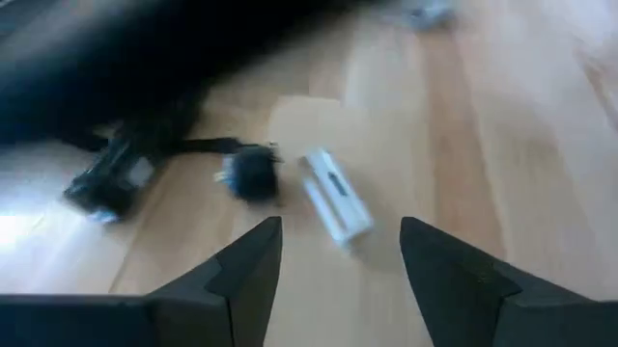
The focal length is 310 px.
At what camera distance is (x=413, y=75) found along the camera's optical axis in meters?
0.24

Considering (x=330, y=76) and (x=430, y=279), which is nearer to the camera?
(x=430, y=279)

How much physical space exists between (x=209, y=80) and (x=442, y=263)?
227 millimetres

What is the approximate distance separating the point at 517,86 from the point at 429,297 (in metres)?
0.22

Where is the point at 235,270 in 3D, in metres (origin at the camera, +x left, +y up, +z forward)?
(0.016, -0.020, 0.068)

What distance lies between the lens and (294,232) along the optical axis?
166 millimetres

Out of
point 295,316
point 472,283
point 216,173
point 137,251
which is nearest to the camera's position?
point 472,283

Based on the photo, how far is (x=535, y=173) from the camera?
0.18 m

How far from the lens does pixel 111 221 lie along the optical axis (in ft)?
0.56

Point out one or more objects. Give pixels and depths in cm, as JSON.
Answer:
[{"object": "small battery holder", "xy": [333, 194], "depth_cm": 17.6}]

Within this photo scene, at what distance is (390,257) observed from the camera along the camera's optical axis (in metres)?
0.16

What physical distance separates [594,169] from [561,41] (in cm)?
14.8

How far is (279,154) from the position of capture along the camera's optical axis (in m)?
0.20

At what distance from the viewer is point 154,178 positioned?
19.1 cm

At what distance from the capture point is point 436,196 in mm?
177

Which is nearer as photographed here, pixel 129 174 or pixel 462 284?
pixel 462 284

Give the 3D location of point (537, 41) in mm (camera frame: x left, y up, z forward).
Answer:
(-197, 117, 269)

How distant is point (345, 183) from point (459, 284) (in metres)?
0.11
